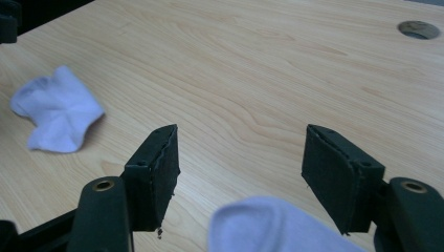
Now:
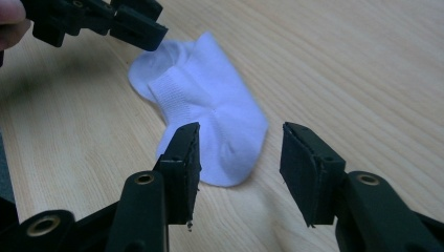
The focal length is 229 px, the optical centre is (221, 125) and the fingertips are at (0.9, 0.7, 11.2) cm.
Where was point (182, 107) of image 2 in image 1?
[45, 113]
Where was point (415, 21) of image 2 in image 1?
[206, 38]
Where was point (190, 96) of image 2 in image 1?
[48, 105]
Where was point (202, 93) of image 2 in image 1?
[58, 102]
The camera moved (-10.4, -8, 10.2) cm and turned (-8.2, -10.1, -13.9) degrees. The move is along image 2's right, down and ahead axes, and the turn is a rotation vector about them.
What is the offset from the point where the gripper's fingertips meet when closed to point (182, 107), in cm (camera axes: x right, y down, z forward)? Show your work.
Same point in image 1: (45, 113)
Lens distortion: small
Corrected for the turn = (45, 113) rotated by (8.2, 10.1, 13.9) degrees = (109, 49)
Parallax in x = 109 - 182 = -73 px
Pixels from centre = 109 - 221 = -112 px
Depth = (focal length · move right - pixels from centre · move ahead) / parallax = (229 · (-10.4) - (-112) · 10.2) / (-73) = (-2381.6 - (-1142.4)) / (-73) = -1239.2 / (-73) = 17.0 cm
Right of the camera = (x - centre x) · depth / focal length = (182 - 221) · 17.0 / 229 = -2.9 cm
Down from the camera = (y - centre y) · depth / focal length = (107 - 125) · 17.0 / 229 = -1.3 cm
Offset = (right, down, depth) - fingertips = (-2.9, -1.3, 17.0) - (0.9, 0.7, 11.2) = (-3.8, -2.0, 5.8) cm
Between the fingers? no
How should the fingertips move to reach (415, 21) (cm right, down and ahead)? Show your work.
Same point in image 1: (206, 38)
Lens distortion: small
Corrected for the turn = (206, 38) rotated by (8.2, 10.1, 13.9) degrees = (274, 1)
Parallax in x = 274 - 415 = -141 px
Pixels from centre = 274 - 221 = 53 px
Depth = (focal length · move right - pixels from centre · move ahead) / parallax = (229 · (-10.4) - 53 · 10.2) / (-141) = (-2381.6 - 540.6) / (-141) = -2922.2 / (-141) = 20.7 cm
Right of the camera ≈ 17.7 cm
Down from the camera ≈ -9.5 cm
Offset = (right, down, depth) - fingertips = (17.7, -9.5, 20.7) - (0.9, 0.7, 11.2) = (16.8, -10.2, 9.5) cm
Between the fingers? no
